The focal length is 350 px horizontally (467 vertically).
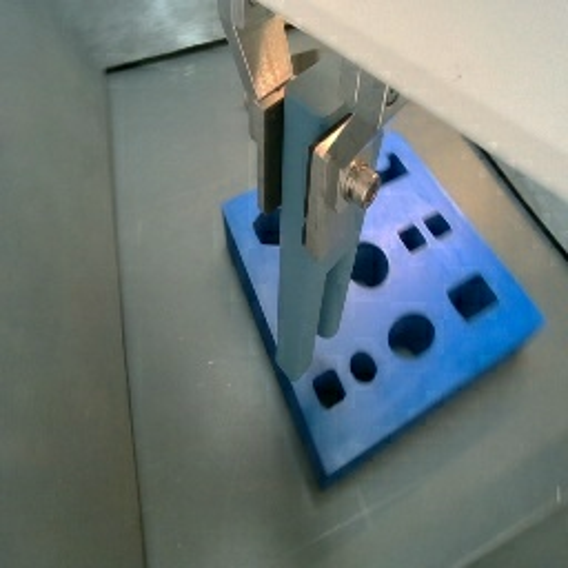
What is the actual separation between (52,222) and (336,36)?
359mm

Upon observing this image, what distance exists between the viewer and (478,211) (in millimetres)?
432

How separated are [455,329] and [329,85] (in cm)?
24.5

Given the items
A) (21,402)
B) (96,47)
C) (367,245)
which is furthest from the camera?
(96,47)

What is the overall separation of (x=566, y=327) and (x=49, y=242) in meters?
0.528

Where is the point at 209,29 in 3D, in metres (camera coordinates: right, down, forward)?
(-0.116, -0.327, 0.587)

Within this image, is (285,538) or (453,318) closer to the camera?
(285,538)

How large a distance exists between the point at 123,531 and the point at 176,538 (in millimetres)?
41

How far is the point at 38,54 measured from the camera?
44.9 centimetres

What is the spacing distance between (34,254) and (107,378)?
0.356ft

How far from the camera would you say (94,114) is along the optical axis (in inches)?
18.91

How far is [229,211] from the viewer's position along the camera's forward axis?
0.364 m

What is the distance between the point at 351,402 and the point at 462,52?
237 mm

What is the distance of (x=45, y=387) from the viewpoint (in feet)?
0.885

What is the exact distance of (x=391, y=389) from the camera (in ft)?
0.917

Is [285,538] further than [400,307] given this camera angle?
No

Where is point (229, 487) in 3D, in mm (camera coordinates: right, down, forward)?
(-41, 128, 294)

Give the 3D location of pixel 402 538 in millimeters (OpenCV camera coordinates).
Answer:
(101, 152, 277)

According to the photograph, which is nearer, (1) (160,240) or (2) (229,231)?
(2) (229,231)

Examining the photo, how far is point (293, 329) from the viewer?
19.3cm

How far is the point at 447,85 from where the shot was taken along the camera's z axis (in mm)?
64

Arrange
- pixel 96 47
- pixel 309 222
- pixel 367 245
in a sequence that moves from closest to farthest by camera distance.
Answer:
pixel 309 222 < pixel 367 245 < pixel 96 47

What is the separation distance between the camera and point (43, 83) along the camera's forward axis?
0.429 meters
